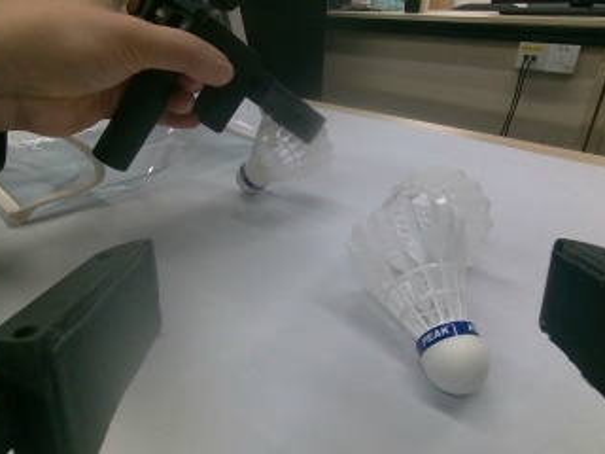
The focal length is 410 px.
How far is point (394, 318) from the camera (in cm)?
18.5
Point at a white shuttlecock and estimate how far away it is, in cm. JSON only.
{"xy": [284, 157], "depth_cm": 29.9}
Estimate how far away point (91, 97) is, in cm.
22.9
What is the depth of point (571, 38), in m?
1.26
